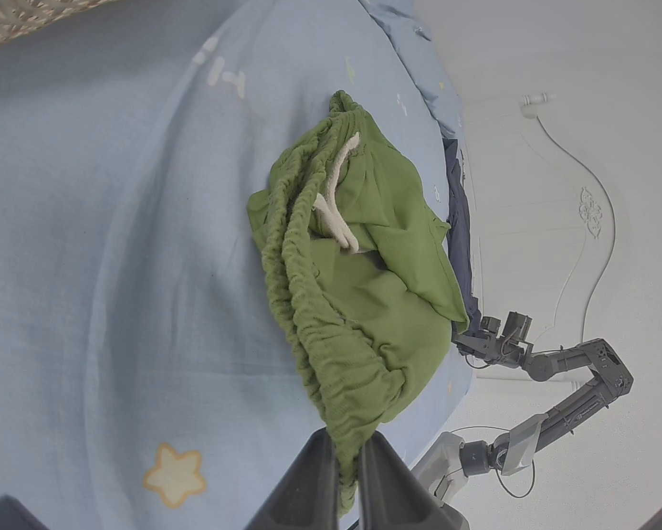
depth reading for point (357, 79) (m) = 0.308
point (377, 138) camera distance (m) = 0.240
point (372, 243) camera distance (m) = 0.210
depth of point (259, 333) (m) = 0.149
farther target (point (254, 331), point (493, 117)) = point (493, 117)
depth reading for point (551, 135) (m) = 0.865
